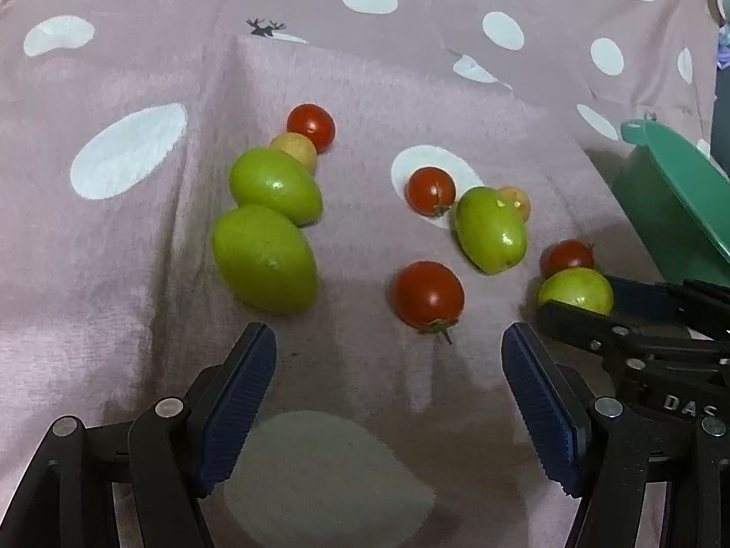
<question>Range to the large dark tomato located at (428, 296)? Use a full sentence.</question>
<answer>The large dark tomato located at (428, 296) lies at roughly 16.2 centimetres from the camera.</answer>
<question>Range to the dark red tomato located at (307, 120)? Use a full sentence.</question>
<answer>The dark red tomato located at (307, 120) lies at roughly 21.3 centimetres from the camera.</answer>
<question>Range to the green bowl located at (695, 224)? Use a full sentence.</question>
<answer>The green bowl located at (695, 224) lies at roughly 20.3 centimetres from the camera.</answer>
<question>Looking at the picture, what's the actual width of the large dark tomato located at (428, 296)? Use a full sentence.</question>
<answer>Measured across, the large dark tomato located at (428, 296) comes to 3.3 centimetres.</answer>
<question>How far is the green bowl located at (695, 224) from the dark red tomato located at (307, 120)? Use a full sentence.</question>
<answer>The real-world distance between the green bowl located at (695, 224) and the dark red tomato located at (307, 120) is approximately 25.3 centimetres.</answer>
